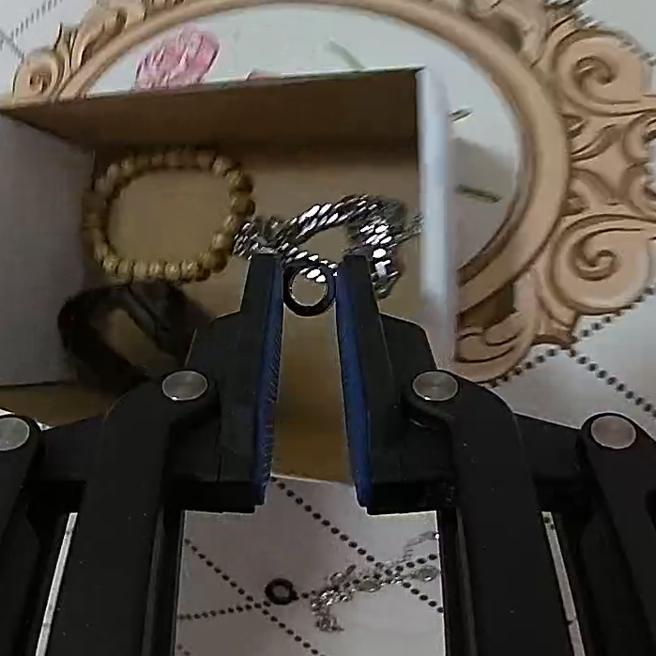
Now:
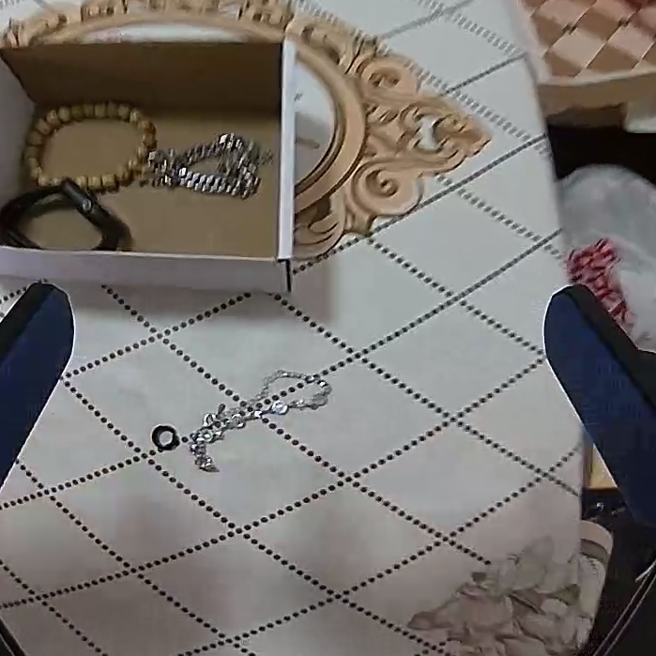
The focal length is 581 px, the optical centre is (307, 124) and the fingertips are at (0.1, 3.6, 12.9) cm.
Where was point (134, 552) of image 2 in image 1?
out of view
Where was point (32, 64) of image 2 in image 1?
[66, 118]
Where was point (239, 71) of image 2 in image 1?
[356, 99]
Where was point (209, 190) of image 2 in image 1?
[330, 282]
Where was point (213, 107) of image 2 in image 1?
[330, 143]
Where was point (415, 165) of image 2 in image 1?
[644, 224]
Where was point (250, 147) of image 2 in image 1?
[386, 212]
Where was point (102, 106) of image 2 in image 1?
[177, 153]
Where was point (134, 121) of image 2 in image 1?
[221, 173]
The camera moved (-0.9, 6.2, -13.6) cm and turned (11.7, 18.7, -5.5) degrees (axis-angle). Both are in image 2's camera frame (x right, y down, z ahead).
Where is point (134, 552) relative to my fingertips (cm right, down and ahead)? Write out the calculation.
Same point in image 1: out of view, so can't triangulate
Depth by eye ≈ 22.9 cm
Right of the camera ≈ -8.9 cm
Down from the camera ≈ 22.0 cm
Offset = (right, down, depth) − fingertips = (-8.9, 22.0, 22.9) − (0.1, 3.6, 12.9) = (-9.0, 18.4, 10.0) cm
Would closing now pinch that exact spot? no
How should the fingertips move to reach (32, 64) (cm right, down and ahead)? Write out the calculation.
Same point in image 1: (66, 118)
Lens distortion: large, but it mostly cancels out here
With the camera's turn undone = (66, 118) rotated by (-11.7, -18.7, 5.5) degrees = (-214, 212)
Parallax in x = -214 − 32 = -246 px
Pixels from centre = -214 − 307 = -521 px
Depth = (focal length × move right − pixels from centre × move ahead) ÷ parallax = (581 × (-0.9) − (-521) × (-13.6)) ÷ (-246) = (-522.9 − 7085.6) ÷ (-246) = -7608.5 ÷ (-246) = 30.9 cm
Right of the camera ≈ -16.0 cm
Down from the camera ≈ -3.5 cm
Offset = (right, down, depth) − fingertips = (-16.0, -3.5, 30.9) − (0.1, 3.6, 12.9) = (-16.1, -7.1, 18.0) cm
Would closing now pinch that exact spot? no
